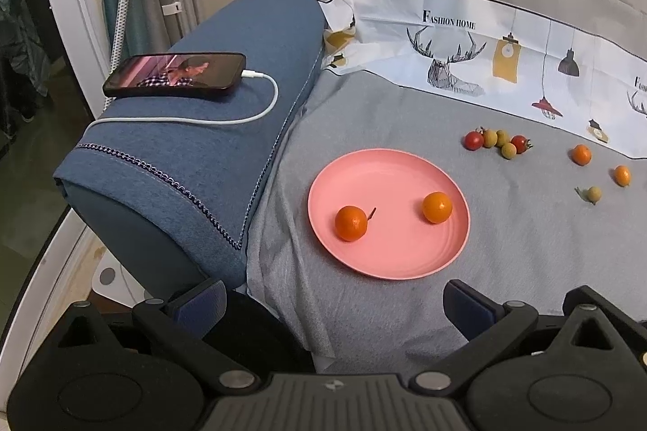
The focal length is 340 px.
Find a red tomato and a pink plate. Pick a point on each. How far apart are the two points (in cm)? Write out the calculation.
Red tomato: pixel (474, 139), depth ≈ 50.4 cm
Pink plate: pixel (402, 246), depth ≈ 38.3 cm
Offset in the image plane ≈ 21.2 cm
Depth offset = 50.4 - 38.3 = 12.1 cm
Total distance = sqrt(offset in the image plane^2 + depth offset^2) = sqrt(21.2^2 + 12.1^2) = 24.4 cm
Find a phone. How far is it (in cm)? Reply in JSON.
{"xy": [204, 76], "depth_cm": 31.4}
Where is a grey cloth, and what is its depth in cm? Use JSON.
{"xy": [539, 242], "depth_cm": 39.4}
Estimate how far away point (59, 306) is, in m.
0.714
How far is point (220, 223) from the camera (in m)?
0.295
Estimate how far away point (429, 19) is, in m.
0.651
